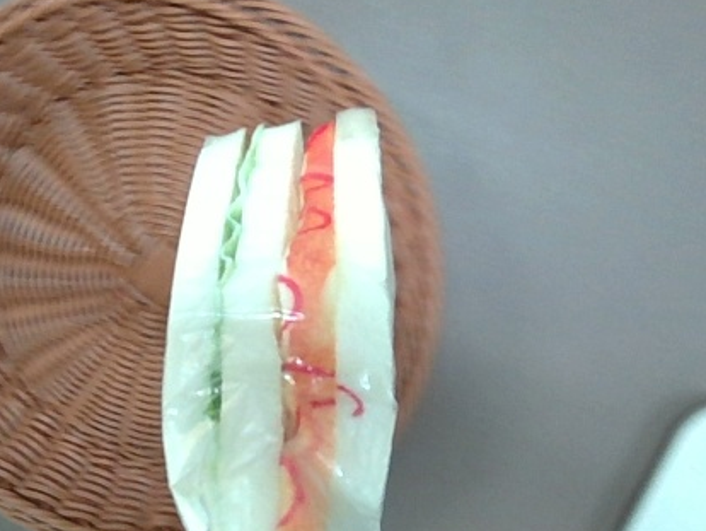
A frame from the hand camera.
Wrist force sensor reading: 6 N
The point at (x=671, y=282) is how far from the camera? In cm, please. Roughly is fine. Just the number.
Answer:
37
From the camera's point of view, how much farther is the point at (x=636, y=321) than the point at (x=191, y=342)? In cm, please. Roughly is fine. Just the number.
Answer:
23
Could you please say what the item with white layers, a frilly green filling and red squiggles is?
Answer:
It is a sandwich in clear wrapping.
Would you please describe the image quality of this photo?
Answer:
Slightly soft and washed out
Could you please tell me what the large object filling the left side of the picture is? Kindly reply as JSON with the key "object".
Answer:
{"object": "wicker basket"}
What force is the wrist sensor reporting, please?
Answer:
6 N
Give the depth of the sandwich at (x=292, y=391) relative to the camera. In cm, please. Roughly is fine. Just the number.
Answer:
13
